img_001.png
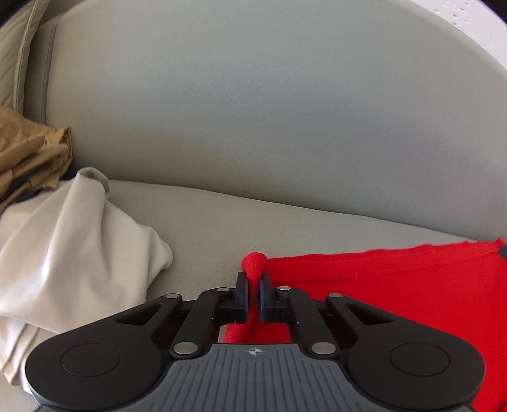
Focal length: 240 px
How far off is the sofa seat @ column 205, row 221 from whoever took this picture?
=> 21.1 cm
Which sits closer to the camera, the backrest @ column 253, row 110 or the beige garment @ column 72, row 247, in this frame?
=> the beige garment
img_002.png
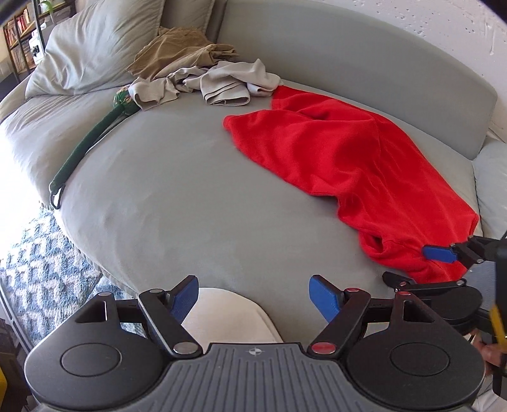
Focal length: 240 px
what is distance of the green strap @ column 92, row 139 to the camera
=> 37.4 cm
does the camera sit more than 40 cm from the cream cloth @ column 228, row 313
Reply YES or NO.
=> NO
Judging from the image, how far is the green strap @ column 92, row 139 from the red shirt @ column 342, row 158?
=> 47.3 cm
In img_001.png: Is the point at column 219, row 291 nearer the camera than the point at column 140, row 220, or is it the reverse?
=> the point at column 219, row 291
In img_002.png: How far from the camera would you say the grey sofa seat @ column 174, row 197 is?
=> 28.8 cm
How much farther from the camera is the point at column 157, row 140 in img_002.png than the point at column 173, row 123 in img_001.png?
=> 13.7 cm
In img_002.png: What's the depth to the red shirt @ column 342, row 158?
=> 31.6 cm
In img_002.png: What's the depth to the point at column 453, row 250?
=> 19.7 cm
